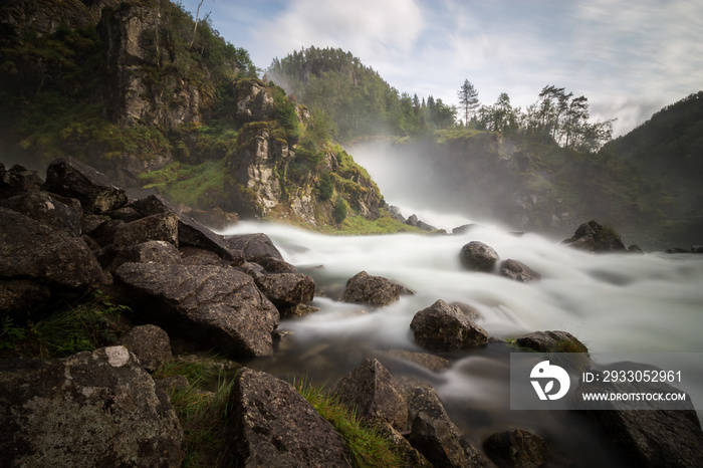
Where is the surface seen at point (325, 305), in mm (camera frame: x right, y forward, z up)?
(-849, 9000, -2380)

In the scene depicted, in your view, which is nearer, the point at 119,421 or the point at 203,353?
the point at 119,421

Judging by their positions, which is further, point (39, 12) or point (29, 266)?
point (39, 12)

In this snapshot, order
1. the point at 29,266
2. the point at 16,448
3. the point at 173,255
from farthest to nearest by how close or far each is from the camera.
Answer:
the point at 173,255 → the point at 29,266 → the point at 16,448

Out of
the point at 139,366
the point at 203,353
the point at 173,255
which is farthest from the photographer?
the point at 173,255

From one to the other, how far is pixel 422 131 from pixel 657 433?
275 ft

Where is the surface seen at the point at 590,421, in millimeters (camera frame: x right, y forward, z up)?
(3942, 4488, -3096)

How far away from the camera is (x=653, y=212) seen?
2013 inches

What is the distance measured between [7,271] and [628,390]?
899cm

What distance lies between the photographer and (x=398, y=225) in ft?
131

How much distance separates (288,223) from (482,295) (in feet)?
70.0

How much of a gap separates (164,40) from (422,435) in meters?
41.0

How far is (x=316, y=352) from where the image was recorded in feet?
20.1

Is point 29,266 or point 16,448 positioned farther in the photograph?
point 29,266

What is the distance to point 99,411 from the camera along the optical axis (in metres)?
2.12

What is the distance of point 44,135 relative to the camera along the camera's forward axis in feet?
85.8

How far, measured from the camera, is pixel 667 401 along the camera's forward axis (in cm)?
441

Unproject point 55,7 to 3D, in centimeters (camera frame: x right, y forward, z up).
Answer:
(-3250, 2984, 2489)

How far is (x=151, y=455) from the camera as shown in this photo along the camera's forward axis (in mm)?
2092

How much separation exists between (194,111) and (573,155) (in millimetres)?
76776

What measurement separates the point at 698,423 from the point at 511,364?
102 inches

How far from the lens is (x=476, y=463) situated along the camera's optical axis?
11.5 ft

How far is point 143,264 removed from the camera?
4902 mm
